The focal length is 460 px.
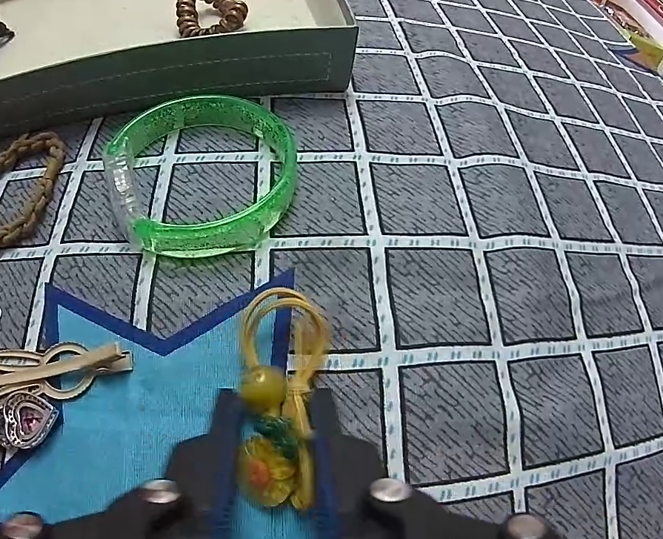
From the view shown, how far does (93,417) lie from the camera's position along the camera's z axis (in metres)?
0.118

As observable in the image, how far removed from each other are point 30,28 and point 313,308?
0.910ft

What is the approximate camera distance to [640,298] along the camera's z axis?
0.541ft

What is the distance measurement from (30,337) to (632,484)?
0.217 meters

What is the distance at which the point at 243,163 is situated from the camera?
0.175m

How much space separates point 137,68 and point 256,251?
9.7 centimetres

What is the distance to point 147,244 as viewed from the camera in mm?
145

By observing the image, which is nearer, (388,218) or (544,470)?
(544,470)

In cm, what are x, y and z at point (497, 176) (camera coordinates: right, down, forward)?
(7.3, -4.0, 18.7)

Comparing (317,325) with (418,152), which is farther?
(418,152)

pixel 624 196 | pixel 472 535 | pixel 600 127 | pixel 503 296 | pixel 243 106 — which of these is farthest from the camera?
pixel 600 127

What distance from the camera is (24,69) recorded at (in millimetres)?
201

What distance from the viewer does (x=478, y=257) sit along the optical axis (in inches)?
6.47

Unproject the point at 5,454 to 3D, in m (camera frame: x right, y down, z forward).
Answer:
(-0.099, 0.057, 0.106)

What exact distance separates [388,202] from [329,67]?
2.82 inches

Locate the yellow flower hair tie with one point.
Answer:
(276, 452)

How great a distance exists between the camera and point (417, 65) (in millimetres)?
229

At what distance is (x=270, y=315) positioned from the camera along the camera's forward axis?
0.142m
